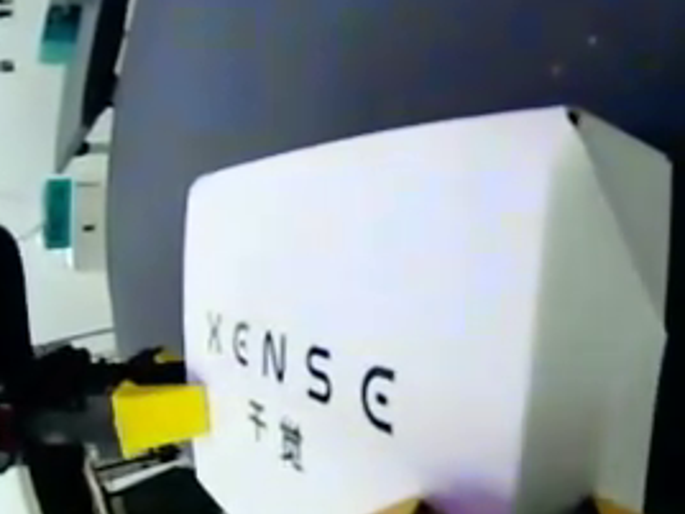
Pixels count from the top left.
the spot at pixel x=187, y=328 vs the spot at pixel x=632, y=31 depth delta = 12.9 cm
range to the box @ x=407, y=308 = 11.4 cm
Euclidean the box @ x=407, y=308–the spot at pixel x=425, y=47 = 10.5 cm
